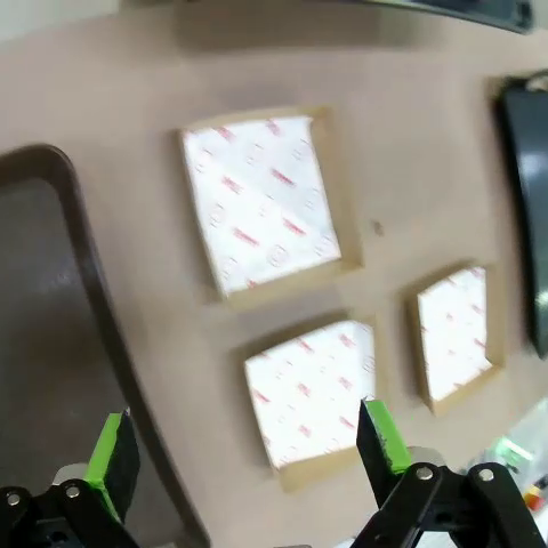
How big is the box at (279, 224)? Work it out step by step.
Actual span: about 16.1 cm
Edge pixels: (250, 112), (297, 292)
Apparent span = sqrt((297 - 250)^2 + (292 - 112)^2) = 186 px
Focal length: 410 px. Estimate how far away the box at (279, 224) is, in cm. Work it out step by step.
Distance = focal length * actual span / apparent span = 410 * 16.1 / 186 = 35.5 cm
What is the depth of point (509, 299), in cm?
48.5
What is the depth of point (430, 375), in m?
0.420
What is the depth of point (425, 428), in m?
0.452
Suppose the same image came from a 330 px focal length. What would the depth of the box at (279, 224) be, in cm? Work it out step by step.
Distance = focal length * actual span / apparent span = 330 * 16.1 / 186 = 28.6 cm
